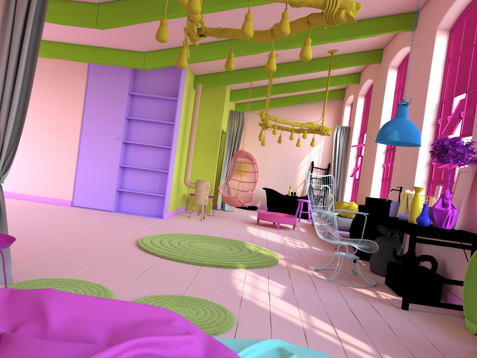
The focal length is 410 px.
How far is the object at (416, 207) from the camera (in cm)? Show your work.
Endpoints: (419, 186), (413, 223)
Actual span ≈ 38.8 cm
Apparent span = √((419 - 413)² + (223 - 186)²) = 37 px
Distance = focal length · actual span / apparent span = 410 · 38.8 / 37 = 429.9 cm
